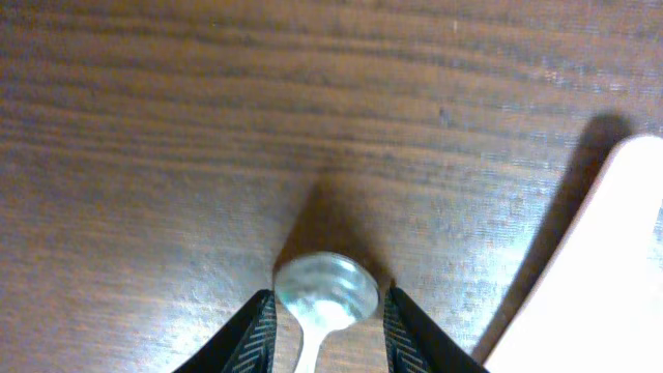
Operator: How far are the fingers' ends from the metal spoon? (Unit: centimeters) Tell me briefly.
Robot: approx 0.5 cm
